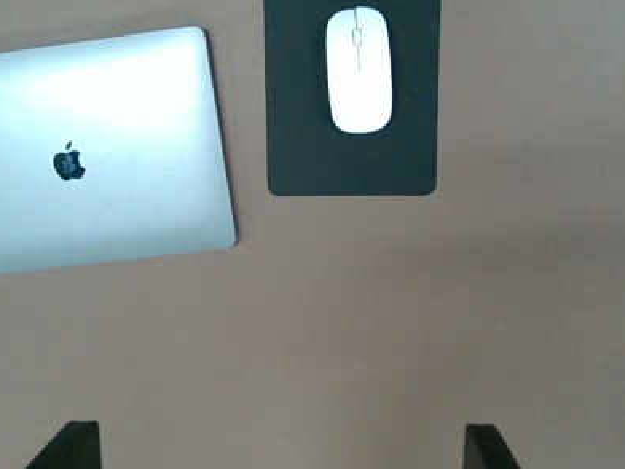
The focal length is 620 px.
The camera sees point <43, 37> at a depth of fifty-eight centimetres.
Looking through the camera, point <530, 289> is about sixty-two centimetres away.
Relative to the camera, point <399, 283> sits at a depth of sixty-two centimetres.
Depth comparison of point <128, 450> and point <439, 55>: the farther is point <128, 450>.
The distance between the camera and point <161, 287> comes out to sixty-three centimetres.
Measured in 3D, the distance from point <43, 37> to point <78, 16> is four centimetres.
The depth of point <78, 16> is fifty-eight centimetres.
Between point <530, 289> and point <161, 287>, the distance is thirty-seven centimetres.
